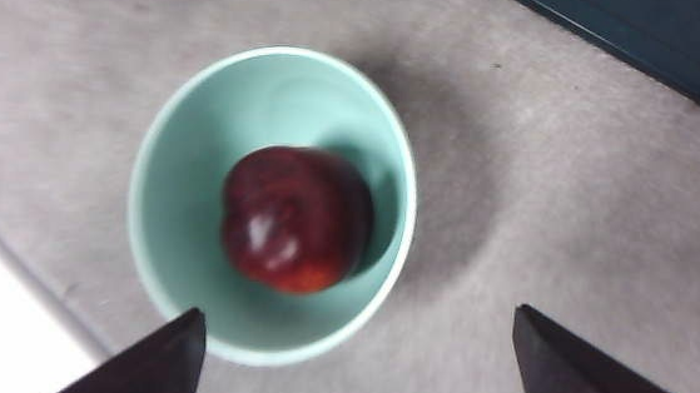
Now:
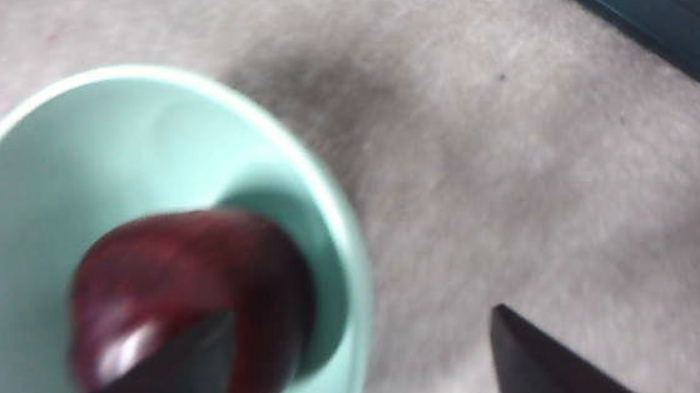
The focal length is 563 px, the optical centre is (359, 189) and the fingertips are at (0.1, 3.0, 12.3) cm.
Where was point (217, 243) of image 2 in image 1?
[319, 161]
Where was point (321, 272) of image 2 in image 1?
[378, 198]
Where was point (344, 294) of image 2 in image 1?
[396, 210]
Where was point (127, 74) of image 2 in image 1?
[269, 52]
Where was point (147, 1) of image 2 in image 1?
[255, 29]
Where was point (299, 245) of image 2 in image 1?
[365, 179]
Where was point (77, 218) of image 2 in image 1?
[215, 158]
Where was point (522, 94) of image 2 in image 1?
[511, 75]
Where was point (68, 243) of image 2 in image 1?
[208, 174]
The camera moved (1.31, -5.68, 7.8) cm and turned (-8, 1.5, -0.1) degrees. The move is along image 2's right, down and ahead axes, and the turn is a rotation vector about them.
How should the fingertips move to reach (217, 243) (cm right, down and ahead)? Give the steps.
Same point in image 1: (319, 161)
Lens distortion: small
With the camera's turn undone = (319, 161) rotated by (8, -1.5, 0.1) degrees = (303, 81)
Disparity in y = 81 - 243 = -162 px
Pixels from centre = 81 - 189 = -108 px
Depth = (focal length · move down - pixels from centre · move ahead) / disparity = (563 · (-5.68) - (-108) · 7.8) / (-162) = (-3197.84 - (-842.4)) / (-162) = -2355.44 / (-162) = 14.5 cm
Right of the camera = (x - centre x) · depth / focal length = (217 - 359) · 14.5 / 563 = -3.7 cm
Down from the camera = (y - centre y) · depth / focal length = (243 - 189) · 14.5 / 563 = 1.4 cm
Offset = (right, down, depth) - fingertips = (-3.7, 1.4, 14.5) - (0.1, 3.0, 12.3) = (-3.8, -1.6, 2.2) cm
Between the fingers? no
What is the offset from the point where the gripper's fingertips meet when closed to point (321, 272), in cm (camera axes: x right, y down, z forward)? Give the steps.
Same point in image 1: (378, 198)
Lens distortion: small
With the camera's turn undone = (378, 198) rotated by (8, -1.5, 0.1) degrees = (363, 119)
Disparity in y = 119 - 272 = -153 px
Pixels from centre = 119 - 189 = -70 px
Depth = (focal length · move down - pixels from centre · move ahead) / disparity = (563 · (-5.68) - (-70) · 7.8) / (-153) = (-3197.84 - (-546)) / (-153) = -2651.84 / (-153) = 17.3 cm
Right of the camera = (x - centre x) · depth / focal length = (321 - 359) · 17.3 / 563 = -1.2 cm
Down from the camera = (y - centre y) · depth / focal length = (272 - 189) · 17.3 / 563 = 2.6 cm
Offset = (right, down, depth) - fingertips = (-1.2, 2.6, 17.3) - (0.1, 3.0, 12.3) = (-1.3, -0.4, 5.0) cm
Between the fingers? no
